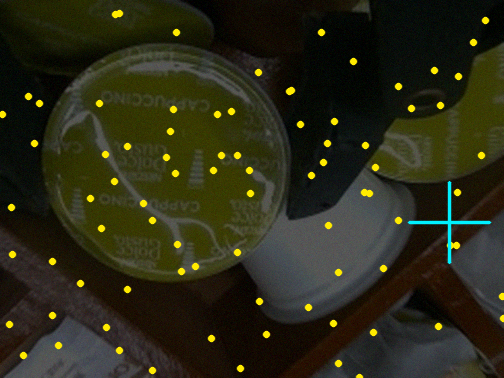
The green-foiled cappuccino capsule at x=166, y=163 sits 8.3 cm from the camera.
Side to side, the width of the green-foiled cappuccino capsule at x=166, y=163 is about 4.5 cm.
